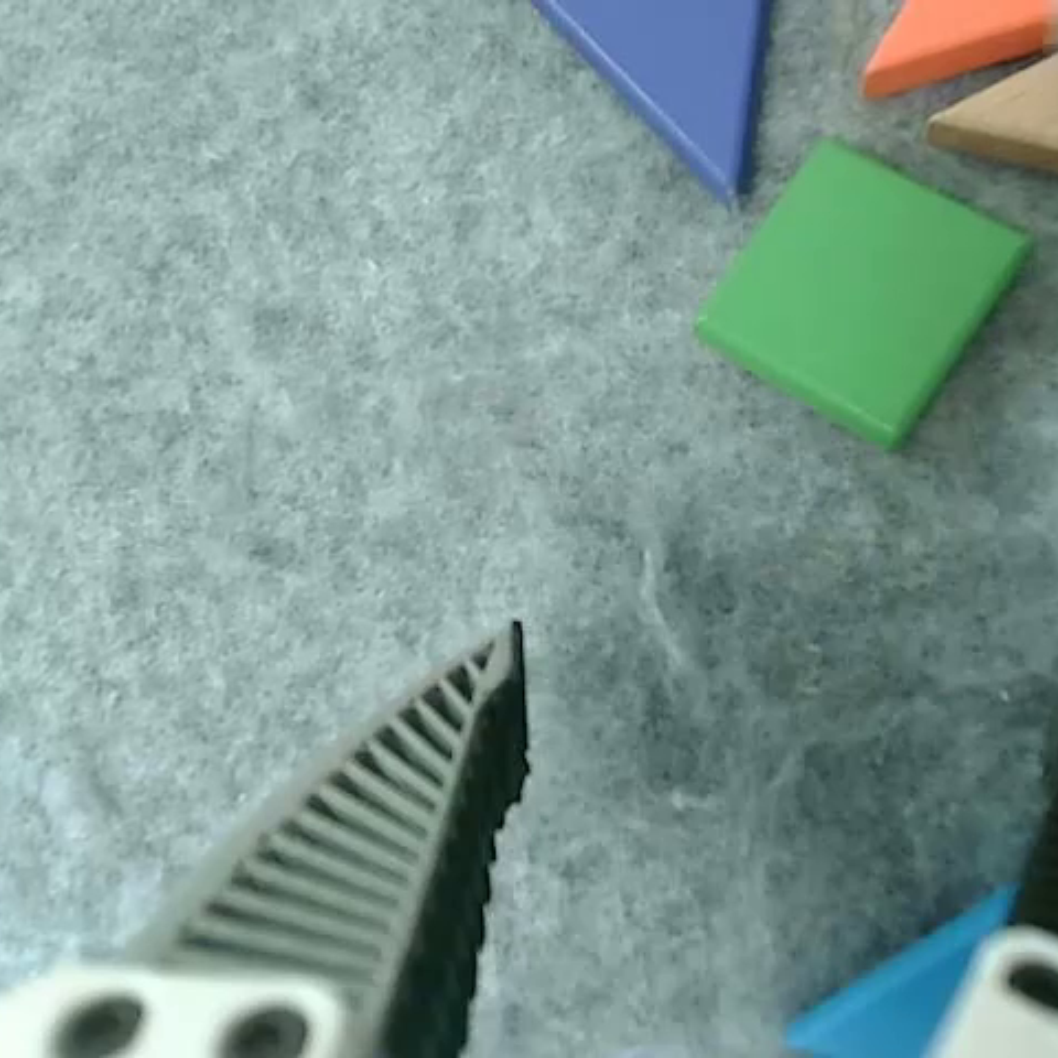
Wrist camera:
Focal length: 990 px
Prompt: Would light from a torch held at the purple triangle at pixel (679,56) have to travel right or left across the picture to reach the green square at pixel (851,303)?
Response: Right

Prompt: In the camera view, does sliding the green square at pixel (851,303) away from the purple triangle at pixel (679,56) mean moving it right or left?
Response: Right

Prompt: If someone viewed this photo upside down, would the purple triangle at pixel (679,56) look higher than the green square at pixel (851,303) to them?
Response: No

